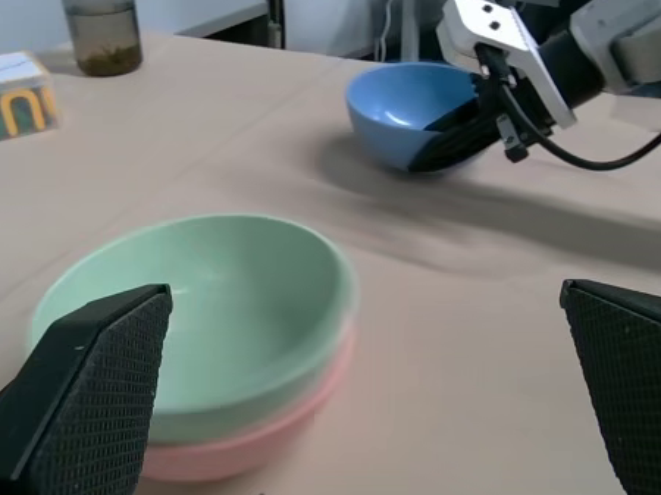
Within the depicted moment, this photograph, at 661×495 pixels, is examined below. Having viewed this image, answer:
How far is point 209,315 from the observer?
30.8 centimetres

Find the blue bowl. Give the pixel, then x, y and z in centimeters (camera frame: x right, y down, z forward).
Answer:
(404,110), at (6.5, -12.0, 51.5)

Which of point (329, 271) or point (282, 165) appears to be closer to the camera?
point (329, 271)

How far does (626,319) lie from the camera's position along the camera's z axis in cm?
8.4

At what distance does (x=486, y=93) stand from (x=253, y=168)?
0.675ft

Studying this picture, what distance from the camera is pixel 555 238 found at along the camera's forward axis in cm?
40.0

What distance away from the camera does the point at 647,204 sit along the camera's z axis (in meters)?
0.434

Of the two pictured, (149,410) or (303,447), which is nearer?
(149,410)

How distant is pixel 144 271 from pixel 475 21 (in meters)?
0.251

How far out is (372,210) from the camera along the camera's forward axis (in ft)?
1.427

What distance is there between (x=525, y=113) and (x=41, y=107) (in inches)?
18.00

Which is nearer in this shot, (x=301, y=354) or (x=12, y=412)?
(x=12, y=412)

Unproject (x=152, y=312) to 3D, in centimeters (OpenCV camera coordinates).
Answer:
(-2.9, 1.1, 9.5)

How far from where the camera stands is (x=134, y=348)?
85mm

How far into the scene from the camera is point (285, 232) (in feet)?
0.990

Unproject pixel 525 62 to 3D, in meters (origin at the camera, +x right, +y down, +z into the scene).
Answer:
(0.123, -0.117, 0.370)

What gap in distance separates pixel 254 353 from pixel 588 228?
25.7cm

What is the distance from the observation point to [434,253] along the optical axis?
1.272 ft
